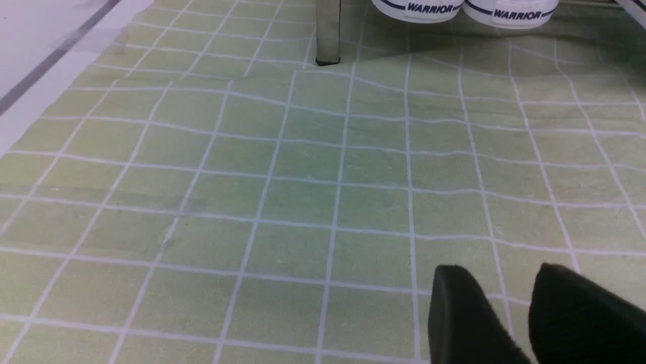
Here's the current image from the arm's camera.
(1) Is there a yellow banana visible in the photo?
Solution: No, there is no yellow banana visible in the photo.
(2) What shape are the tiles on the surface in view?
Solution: Roughly square
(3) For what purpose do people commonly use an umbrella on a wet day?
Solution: People commonly use an umbrella to keep themselves dry in the rain.
(4) What distance separates the surface at [70, 259] from the camera in centimetres? Roughly is fine. Answer in JSON.
Solution: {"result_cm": 26}
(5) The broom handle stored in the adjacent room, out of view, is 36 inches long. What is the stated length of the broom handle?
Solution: The broom handle is stated to be 36 inches long.
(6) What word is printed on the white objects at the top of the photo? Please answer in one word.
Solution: Warrior
